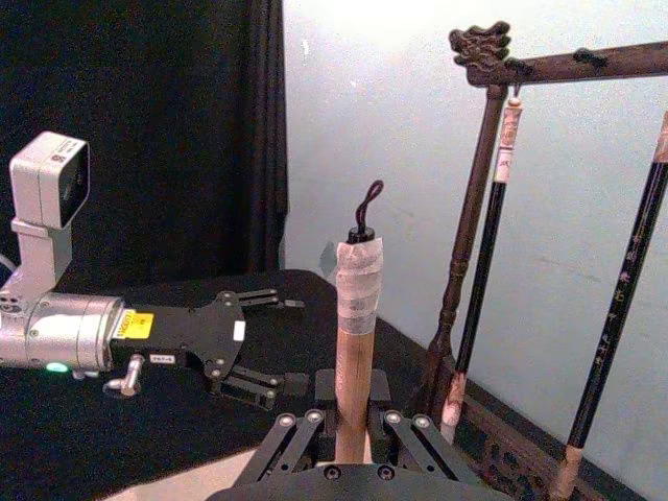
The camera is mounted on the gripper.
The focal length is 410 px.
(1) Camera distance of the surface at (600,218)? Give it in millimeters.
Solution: 374
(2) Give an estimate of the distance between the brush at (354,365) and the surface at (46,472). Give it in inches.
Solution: 15.1
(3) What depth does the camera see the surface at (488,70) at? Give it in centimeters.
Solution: 26.1
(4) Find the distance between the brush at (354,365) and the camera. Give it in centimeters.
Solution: 13.3
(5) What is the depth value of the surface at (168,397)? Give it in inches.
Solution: 18.2
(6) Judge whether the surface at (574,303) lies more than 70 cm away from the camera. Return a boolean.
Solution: false
